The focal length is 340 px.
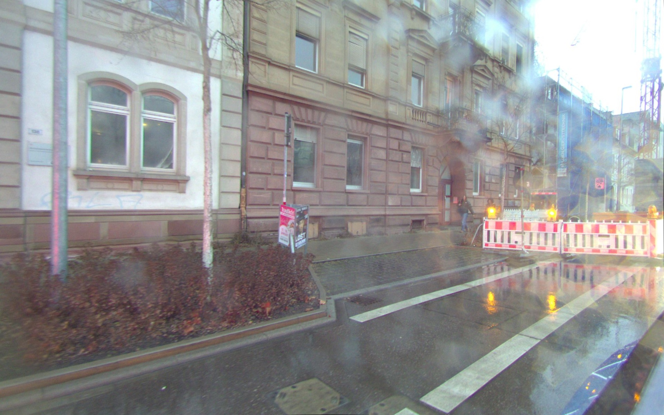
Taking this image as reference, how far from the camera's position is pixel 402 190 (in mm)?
14023

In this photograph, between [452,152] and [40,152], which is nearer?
[40,152]

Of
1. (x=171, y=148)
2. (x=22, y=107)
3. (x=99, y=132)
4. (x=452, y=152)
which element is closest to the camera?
(x=22, y=107)

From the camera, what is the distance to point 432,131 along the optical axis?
1511 centimetres

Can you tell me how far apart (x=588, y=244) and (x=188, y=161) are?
11.5 metres

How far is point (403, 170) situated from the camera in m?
14.0

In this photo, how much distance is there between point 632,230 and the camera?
32.0 ft

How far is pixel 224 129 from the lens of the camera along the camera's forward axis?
9221 millimetres

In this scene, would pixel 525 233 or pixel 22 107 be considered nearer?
pixel 22 107

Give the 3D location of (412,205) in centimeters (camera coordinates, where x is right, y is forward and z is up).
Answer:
(360, 1452, -8)

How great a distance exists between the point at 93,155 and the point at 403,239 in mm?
9146

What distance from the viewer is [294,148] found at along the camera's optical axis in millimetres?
10685

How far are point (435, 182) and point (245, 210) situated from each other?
9.44 m

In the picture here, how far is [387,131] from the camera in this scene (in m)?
13.4

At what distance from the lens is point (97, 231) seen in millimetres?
7483

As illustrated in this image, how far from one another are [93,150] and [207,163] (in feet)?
8.17

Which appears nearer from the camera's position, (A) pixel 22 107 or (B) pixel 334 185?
(A) pixel 22 107

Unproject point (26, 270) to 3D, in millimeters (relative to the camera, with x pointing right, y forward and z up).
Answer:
(-3883, 4426, -832)

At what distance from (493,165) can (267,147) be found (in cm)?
1437

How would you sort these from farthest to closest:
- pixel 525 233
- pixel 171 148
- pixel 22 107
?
pixel 525 233 > pixel 171 148 > pixel 22 107

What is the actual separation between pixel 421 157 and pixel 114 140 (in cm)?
1162

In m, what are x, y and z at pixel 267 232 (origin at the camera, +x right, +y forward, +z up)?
(-1.77, 10.08, -0.83)

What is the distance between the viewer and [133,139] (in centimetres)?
794
